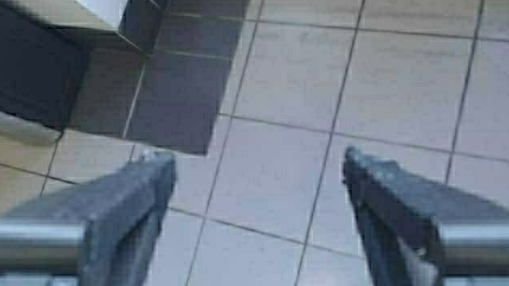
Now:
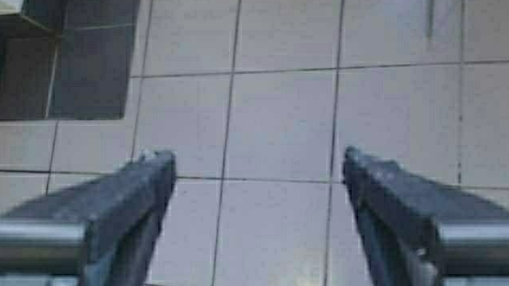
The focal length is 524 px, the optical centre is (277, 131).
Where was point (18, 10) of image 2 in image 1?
[116, 29]
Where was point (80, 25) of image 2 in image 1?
[172, 48]
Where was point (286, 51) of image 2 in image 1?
[394, 121]
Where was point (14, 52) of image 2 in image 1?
[98, 63]
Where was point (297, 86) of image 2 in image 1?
[401, 162]
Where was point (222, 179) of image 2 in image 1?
[303, 245]
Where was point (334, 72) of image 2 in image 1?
[444, 155]
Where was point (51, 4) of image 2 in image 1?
[146, 22]
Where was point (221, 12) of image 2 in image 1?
[328, 65]
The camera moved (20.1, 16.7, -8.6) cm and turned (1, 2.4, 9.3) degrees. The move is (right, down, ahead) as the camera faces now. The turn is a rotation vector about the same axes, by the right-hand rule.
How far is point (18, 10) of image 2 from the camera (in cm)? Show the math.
In image 1: (116, 29)
Lens distortion: small
Without the rotation = (116, 29) rotated by (-1, -2.4, -9.3) degrees = (78, 66)
Shift in x = 78 − 18 = 60 px
Pixels from centre = 78 − 277 = -199 px
Depth = (focal length × move right − pixels from centre × move ahead) / shift = (524 × 20.1 − (-199) × (-8.6)) / 60 = (10532.4 − 1711.4) / 60 = 8821 / 60 = 147.0 cm
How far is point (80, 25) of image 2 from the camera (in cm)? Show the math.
In image 1: (172, 48)
Lens distortion: small
Without the rotation = (172, 48) rotated by (-1, -2.4, -9.3) degrees = (138, 77)
Shift in x = 138 − 80 = 58 px
Pixels from centre = 138 − 277 = -139 px
Depth = (focal length × move right − pixels from centre × move ahead) / shift = (524 × 20.1 − (-139) × (-8.6)) / 58 = (10532.4 − 1195.4) / 58 = 9337 / 58 = 161.0 cm
